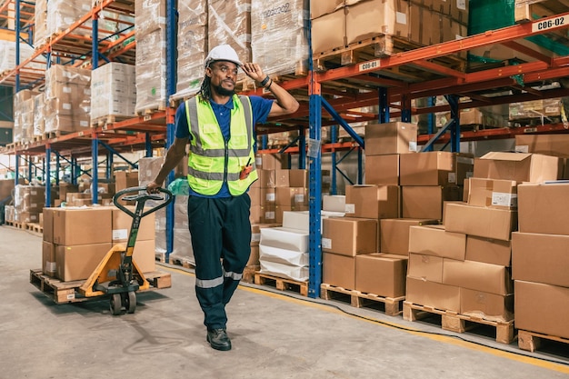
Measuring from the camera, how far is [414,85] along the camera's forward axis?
583 centimetres

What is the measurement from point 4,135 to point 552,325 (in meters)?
24.4

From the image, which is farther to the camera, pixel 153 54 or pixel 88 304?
pixel 153 54

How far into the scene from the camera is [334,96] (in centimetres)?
695

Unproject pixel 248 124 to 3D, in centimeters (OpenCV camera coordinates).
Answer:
(-26, -47, 355)

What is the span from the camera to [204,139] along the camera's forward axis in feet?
11.1

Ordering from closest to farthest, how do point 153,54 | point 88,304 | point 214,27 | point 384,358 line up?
point 384,358 → point 88,304 → point 214,27 → point 153,54

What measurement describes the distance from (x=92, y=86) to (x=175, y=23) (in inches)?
113

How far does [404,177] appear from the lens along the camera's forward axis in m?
5.18

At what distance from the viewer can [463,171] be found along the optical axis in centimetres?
536

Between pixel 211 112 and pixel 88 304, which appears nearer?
pixel 211 112

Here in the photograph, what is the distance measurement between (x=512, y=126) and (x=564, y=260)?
6.39m

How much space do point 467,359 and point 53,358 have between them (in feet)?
9.36

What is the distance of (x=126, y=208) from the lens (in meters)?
4.75

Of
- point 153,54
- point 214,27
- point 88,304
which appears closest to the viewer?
point 88,304

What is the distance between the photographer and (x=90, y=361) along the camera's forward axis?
3309 mm

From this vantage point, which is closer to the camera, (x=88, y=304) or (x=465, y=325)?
(x=465, y=325)

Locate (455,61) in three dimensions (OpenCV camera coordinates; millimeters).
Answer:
(1771, -1324, 5051)

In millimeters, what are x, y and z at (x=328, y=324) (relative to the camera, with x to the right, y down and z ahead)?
(378, 1163, 4195)

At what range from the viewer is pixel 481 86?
5660 millimetres

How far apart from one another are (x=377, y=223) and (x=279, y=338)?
1.86 m

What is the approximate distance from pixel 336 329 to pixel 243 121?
6.20 feet

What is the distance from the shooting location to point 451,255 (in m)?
4.10
